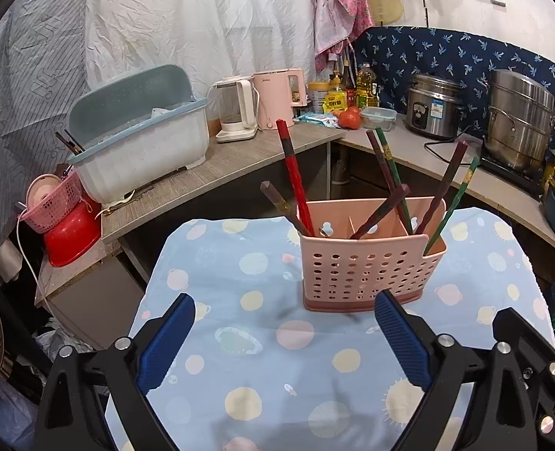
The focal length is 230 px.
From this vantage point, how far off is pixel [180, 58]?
I'd say 0.630 metres.
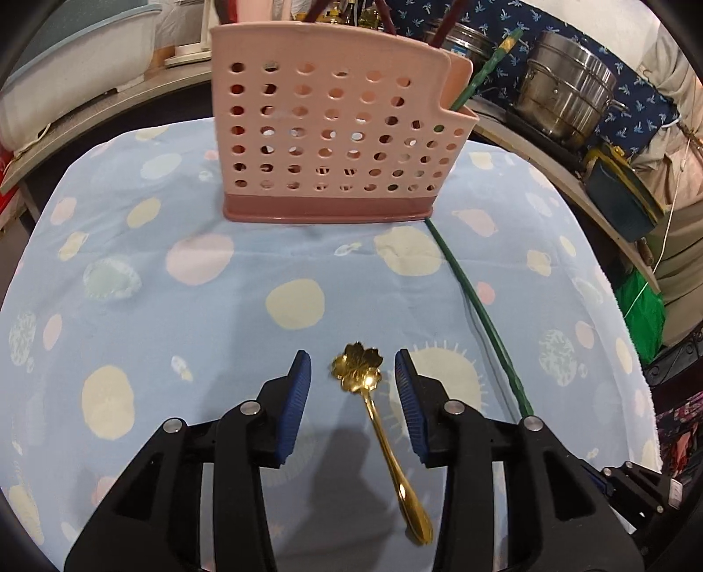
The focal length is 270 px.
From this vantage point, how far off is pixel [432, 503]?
I'd say 0.106 metres.
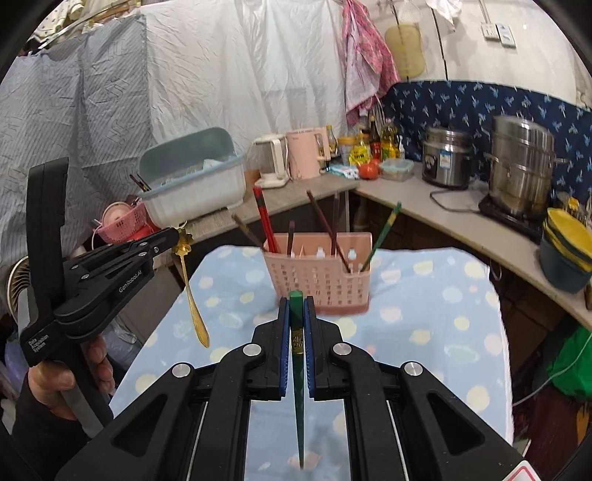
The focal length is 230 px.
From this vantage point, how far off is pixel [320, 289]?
I'd say 0.410 metres.
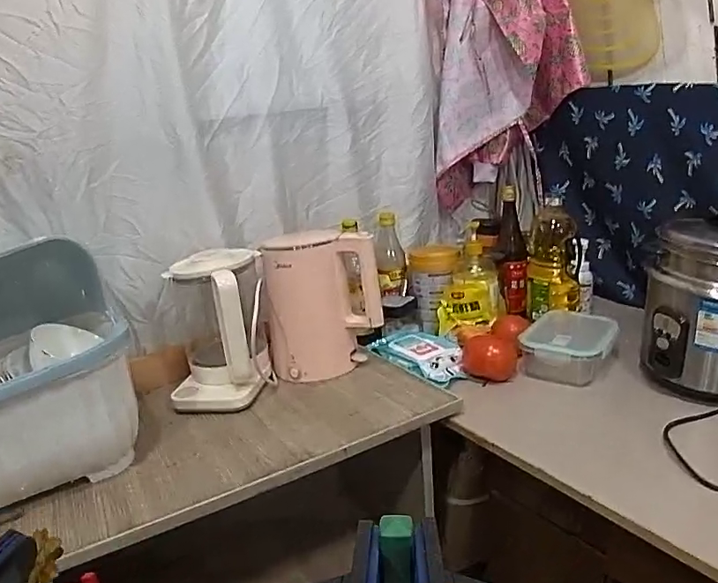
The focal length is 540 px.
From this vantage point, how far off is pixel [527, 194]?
I'd say 1.149 metres.
